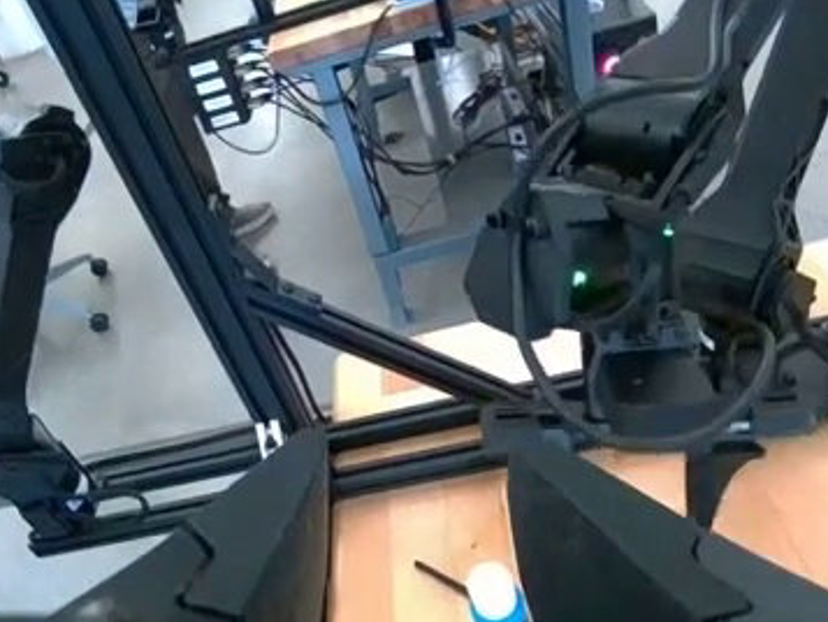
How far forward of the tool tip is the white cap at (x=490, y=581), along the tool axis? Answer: Close to 27.1 centimetres.
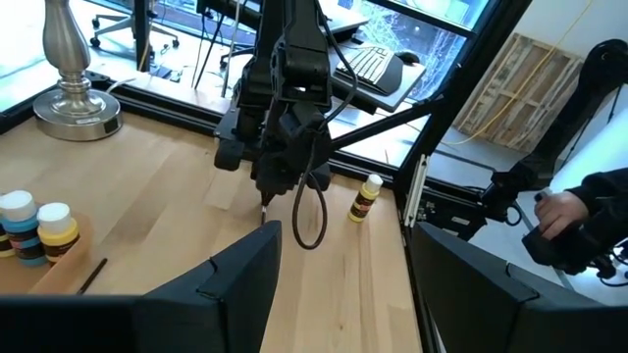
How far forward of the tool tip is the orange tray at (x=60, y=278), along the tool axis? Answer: Close to 19.3 centimetres.
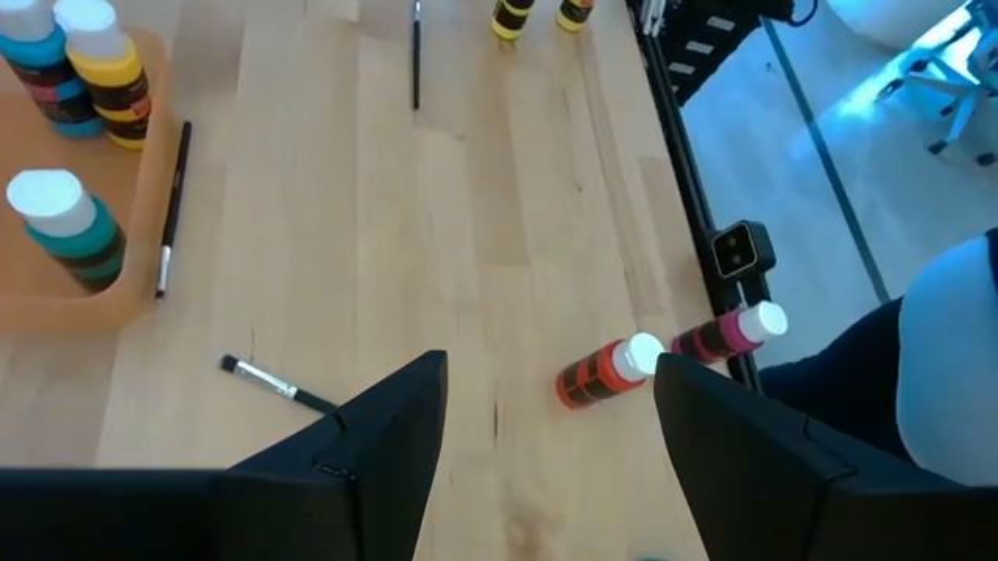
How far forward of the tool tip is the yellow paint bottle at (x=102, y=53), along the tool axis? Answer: Close to 21.0 centimetres.
